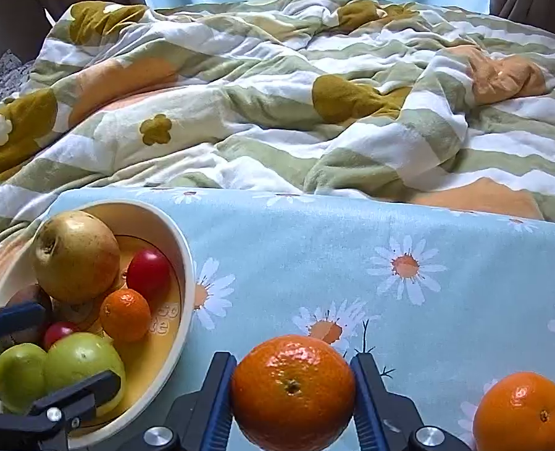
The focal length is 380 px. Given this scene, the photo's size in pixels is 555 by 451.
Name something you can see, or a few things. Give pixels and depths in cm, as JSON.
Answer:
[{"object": "blue daisy cloth", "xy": [442, 281], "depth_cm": 24.4}, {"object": "mandarin", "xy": [292, 395], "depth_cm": 9.0}, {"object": "rumpled striped flower quilt", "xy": [289, 95], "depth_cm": 65.6}]

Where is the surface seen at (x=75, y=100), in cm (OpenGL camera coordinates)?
(-45.2, 29.4, -73.7)

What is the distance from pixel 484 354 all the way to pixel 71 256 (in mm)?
286

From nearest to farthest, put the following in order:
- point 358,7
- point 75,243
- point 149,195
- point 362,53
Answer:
point 75,243, point 149,195, point 362,53, point 358,7

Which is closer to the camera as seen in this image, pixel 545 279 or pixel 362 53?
pixel 545 279

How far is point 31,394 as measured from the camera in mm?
191

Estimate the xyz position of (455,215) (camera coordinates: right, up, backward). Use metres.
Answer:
(0.142, 0.011, -0.280)

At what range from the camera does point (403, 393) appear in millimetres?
202

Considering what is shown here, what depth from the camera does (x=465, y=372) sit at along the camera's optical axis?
0.663 feet

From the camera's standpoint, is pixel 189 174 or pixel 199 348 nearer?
pixel 199 348

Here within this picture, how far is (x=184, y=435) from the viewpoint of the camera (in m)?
0.072

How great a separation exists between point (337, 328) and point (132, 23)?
0.917 meters

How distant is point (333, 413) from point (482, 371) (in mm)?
163

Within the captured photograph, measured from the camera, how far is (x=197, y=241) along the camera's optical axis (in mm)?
300

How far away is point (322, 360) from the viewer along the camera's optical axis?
9.8cm

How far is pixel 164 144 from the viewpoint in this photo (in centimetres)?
68.1

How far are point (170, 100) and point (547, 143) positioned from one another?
2.366 ft

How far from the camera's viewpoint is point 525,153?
0.546 m
